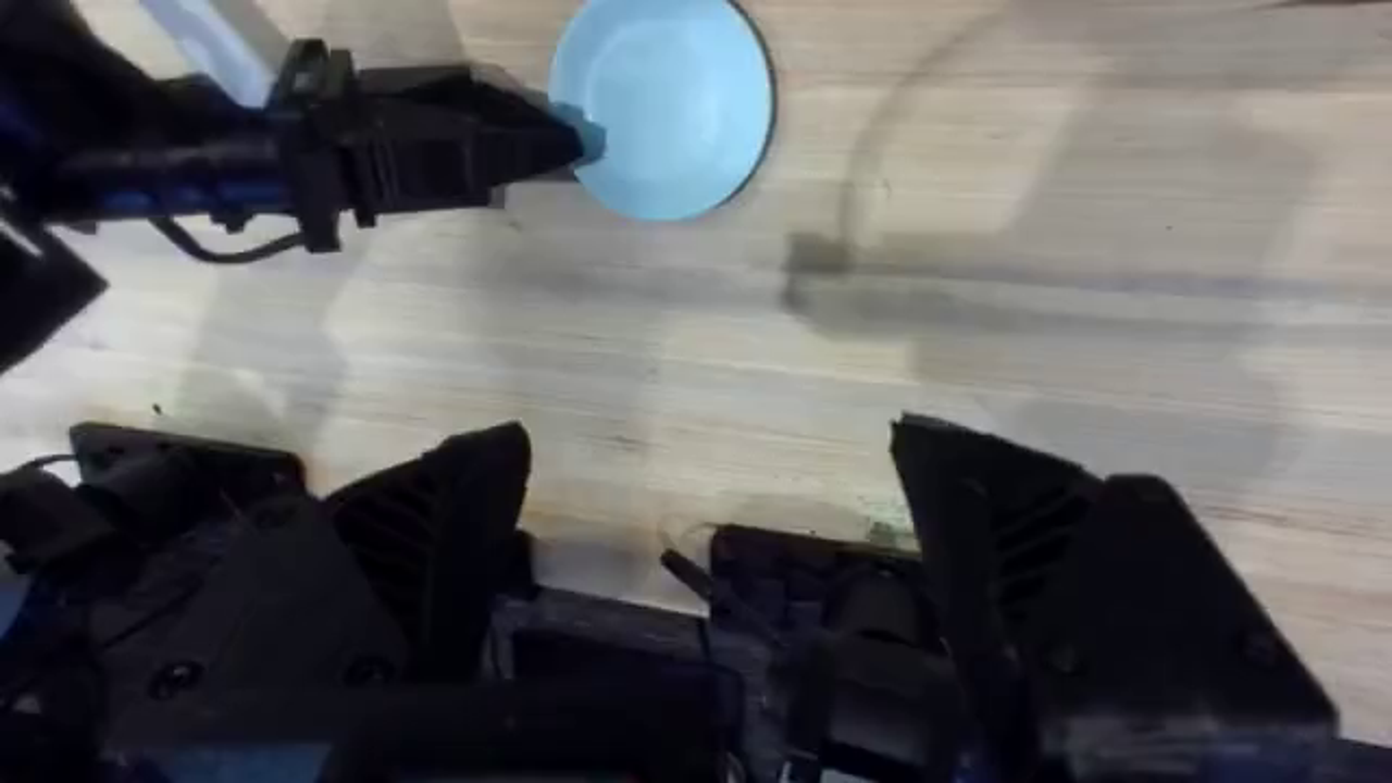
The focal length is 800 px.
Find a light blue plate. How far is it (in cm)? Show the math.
Position in the image: (660, 66)
Edge pixels: (557, 109), (773, 109)
Size in pixels = 773 − 557 = 216 px
Physical size ≈ 11.1 cm
Depth = focal length × physical size / size in pixels = 800 × 11.1 / 216 = 41.1 cm
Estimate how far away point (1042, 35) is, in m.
0.342
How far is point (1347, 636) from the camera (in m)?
0.390
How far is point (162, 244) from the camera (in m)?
0.519
